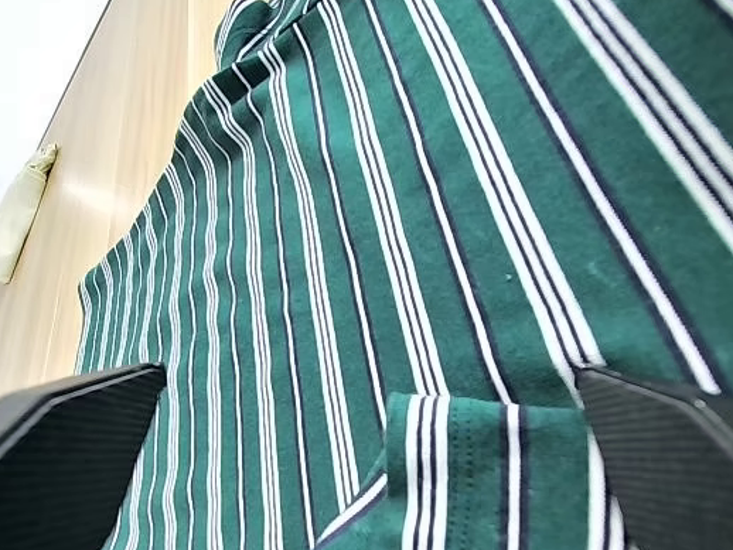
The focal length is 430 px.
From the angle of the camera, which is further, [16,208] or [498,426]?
[16,208]

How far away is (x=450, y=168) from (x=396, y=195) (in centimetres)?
2.1

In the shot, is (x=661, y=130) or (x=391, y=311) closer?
(x=661, y=130)

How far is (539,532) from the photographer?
0.091m

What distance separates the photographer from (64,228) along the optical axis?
19.59 inches

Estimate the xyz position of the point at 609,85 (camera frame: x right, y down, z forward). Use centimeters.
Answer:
(6.3, -4.9, 11.9)

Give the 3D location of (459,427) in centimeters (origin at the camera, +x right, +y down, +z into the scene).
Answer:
(2.4, 3.9, 10.6)

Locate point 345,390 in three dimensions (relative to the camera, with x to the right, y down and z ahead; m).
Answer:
(-0.007, 0.041, 0.145)

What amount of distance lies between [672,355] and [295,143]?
17.6 cm

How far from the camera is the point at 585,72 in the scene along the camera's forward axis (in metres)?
0.124

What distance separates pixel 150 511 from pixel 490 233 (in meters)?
0.215

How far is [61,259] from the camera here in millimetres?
467

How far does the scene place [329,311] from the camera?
163mm

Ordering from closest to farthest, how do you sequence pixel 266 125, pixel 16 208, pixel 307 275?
1. pixel 307 275
2. pixel 266 125
3. pixel 16 208

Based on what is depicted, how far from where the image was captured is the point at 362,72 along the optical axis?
194 mm

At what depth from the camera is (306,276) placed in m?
0.179

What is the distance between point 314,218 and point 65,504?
5.56 inches

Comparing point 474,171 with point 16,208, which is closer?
point 474,171

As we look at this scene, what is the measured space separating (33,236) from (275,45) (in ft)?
1.823

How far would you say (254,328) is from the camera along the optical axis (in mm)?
193

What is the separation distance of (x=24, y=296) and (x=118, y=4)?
407 millimetres

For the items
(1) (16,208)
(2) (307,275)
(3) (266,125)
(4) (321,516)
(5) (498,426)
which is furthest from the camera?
(1) (16,208)

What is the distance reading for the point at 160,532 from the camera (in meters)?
0.197
